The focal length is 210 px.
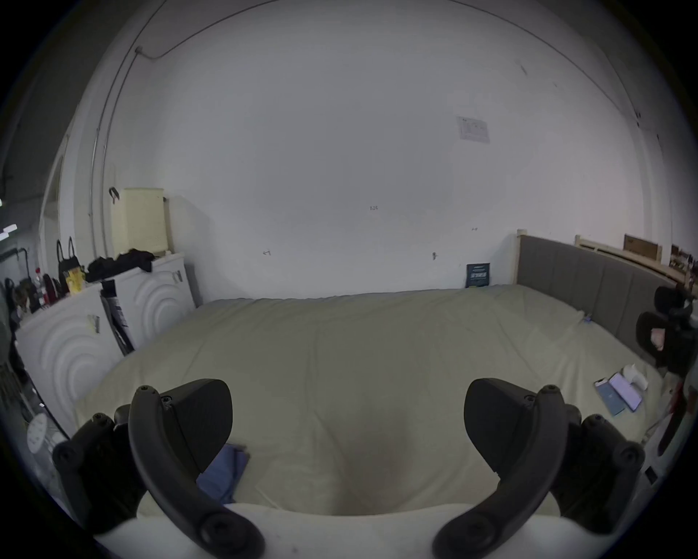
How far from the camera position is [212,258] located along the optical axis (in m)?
1.200

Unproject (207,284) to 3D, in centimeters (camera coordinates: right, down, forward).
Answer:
(-101.7, 3.1, 125.4)

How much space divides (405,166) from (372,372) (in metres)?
1.031

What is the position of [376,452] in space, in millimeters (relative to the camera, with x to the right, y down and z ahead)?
(51, 325, 300)

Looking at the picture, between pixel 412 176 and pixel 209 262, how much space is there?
139.3 centimetres

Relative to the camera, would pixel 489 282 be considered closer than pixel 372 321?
No

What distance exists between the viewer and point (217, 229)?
3.762 feet

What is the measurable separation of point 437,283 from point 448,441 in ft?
3.264

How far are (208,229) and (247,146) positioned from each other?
59.1 cm

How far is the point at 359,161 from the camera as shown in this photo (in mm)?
1011

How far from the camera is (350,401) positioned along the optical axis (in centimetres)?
43.6

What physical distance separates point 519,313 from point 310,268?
3.610 feet

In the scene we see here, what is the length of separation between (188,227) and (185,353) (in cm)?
99.6

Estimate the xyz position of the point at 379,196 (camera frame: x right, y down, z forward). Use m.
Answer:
(0.163, -0.459, 1.062)

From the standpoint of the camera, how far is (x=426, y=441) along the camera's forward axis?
12.05 inches

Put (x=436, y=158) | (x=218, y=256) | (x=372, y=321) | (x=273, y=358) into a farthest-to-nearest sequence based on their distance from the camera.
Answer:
1. (x=218, y=256)
2. (x=436, y=158)
3. (x=372, y=321)
4. (x=273, y=358)

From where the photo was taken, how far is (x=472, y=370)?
46.9 centimetres

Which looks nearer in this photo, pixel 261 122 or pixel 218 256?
pixel 261 122

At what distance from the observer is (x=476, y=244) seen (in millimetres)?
1104

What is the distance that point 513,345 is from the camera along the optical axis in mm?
522

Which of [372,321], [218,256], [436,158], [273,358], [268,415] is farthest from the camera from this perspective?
[218,256]

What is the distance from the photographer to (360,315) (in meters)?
0.869

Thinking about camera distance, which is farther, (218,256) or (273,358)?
(218,256)
